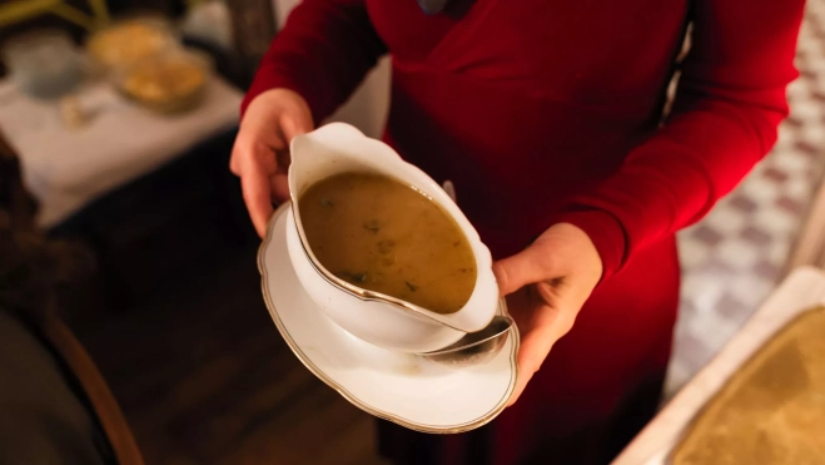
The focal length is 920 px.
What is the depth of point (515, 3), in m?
0.652
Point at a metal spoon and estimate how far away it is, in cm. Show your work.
Pixel: (475, 340)
Opposite edges: (450, 182), (475, 362)
Apparent size = sqrt((475 - 450)**2 + (362 - 182)**2) = 182 px
Physical size ~ 12.2 cm
Distance = focal length * physical size / apparent size = 920 * 12.2 / 182 = 61.7 cm
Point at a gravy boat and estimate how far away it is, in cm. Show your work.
Pixel: (362, 301)
Opposite edges: (304, 135), (442, 346)
Apparent size = sqrt((442 - 304)**2 + (346 - 135)**2) = 252 px
Physical size ~ 16.3 cm
Distance = focal length * physical size / apparent size = 920 * 16.3 / 252 = 59.5 cm
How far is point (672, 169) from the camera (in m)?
0.668
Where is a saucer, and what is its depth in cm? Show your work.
Pixel: (373, 364)
Opposite edges: (263, 288), (488, 421)
Apparent size = sqrt((488 - 263)**2 + (421 - 288)**2) = 261 px
Physical size ~ 18.1 cm
Distance = focal length * physical size / apparent size = 920 * 18.1 / 261 = 63.8 cm
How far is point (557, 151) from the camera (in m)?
0.726
